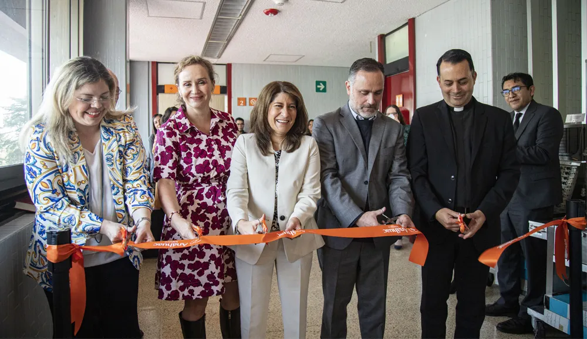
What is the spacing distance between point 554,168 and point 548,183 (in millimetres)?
120

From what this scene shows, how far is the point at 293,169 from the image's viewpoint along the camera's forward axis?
200cm

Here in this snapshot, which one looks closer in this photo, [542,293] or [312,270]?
[542,293]

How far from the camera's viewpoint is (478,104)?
227 centimetres

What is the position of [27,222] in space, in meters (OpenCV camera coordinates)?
(-1.38, 0.28, 2.09)

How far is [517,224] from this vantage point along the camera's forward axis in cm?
326

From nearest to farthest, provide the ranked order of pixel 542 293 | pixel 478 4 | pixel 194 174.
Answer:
pixel 194 174 < pixel 542 293 < pixel 478 4

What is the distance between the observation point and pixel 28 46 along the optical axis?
2852 millimetres

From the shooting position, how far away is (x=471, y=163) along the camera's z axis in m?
2.19

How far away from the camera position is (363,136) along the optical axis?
87.4 inches

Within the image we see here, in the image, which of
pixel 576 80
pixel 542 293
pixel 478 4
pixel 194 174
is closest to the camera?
pixel 194 174

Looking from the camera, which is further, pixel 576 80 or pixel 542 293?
pixel 576 80

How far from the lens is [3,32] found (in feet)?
7.68

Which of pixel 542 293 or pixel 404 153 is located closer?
pixel 404 153

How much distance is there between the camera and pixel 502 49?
5371mm

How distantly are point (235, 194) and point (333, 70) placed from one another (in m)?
10.7

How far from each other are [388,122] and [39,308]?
2.14 m

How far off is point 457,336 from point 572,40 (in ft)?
11.0

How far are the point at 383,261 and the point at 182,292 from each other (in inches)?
41.4

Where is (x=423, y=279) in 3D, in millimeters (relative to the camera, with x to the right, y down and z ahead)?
(738, 623, 2295)

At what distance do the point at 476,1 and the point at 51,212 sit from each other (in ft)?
19.2

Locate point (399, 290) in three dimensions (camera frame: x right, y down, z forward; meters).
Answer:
(0.98, 1.12, 3.75)

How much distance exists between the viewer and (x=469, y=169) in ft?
7.18
